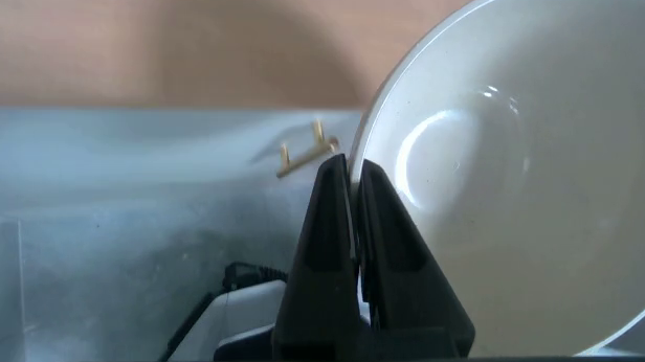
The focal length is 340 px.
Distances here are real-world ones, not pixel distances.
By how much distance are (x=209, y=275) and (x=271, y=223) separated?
8.56 inches

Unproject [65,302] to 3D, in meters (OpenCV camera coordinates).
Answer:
(-0.571, 0.271, 0.750)

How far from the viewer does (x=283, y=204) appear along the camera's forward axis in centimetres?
101.5

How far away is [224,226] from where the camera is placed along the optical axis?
92.9 centimetres

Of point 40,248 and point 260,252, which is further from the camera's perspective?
point 260,252

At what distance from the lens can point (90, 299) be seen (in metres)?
0.77

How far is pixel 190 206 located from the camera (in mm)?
895

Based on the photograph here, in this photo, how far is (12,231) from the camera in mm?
697

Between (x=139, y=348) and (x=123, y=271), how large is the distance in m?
0.19

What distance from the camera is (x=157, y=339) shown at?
81.8 centimetres

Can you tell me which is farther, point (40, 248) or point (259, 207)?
point (259, 207)

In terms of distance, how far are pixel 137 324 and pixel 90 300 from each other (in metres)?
0.12

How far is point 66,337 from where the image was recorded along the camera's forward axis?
0.74 metres

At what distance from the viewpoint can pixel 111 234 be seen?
80.7 centimetres

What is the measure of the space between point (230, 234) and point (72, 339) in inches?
16.12

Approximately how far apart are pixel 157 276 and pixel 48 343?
0.796ft

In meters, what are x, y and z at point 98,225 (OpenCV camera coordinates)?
(-0.527, 0.105, 0.799)

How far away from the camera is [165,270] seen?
2.785 feet

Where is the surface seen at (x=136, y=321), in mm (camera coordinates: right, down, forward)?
(-443, 336, 805)

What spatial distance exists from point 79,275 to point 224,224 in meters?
0.34
